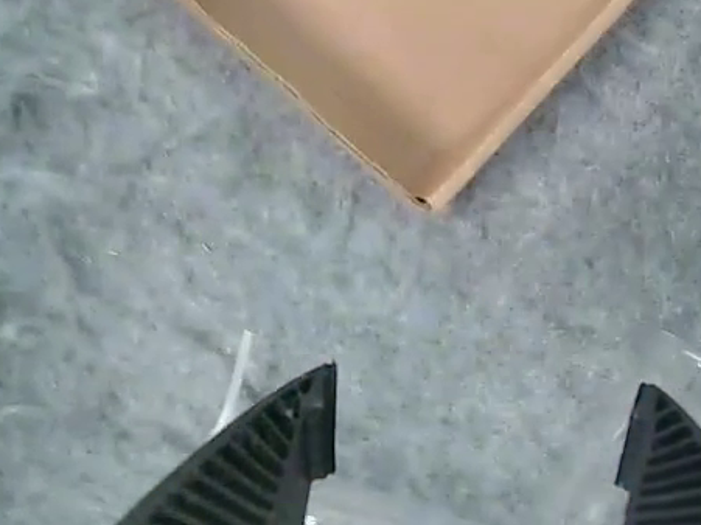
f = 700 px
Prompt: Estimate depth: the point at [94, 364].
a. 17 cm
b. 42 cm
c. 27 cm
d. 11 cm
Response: c

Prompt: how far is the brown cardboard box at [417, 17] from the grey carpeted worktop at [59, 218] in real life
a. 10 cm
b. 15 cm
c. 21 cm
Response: b

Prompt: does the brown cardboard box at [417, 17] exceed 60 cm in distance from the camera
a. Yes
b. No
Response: b

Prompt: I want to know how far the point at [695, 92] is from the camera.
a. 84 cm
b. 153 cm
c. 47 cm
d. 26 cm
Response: d

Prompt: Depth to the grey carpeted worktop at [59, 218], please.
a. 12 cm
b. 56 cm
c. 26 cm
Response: c

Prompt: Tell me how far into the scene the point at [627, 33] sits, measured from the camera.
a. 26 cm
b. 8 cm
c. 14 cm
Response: a

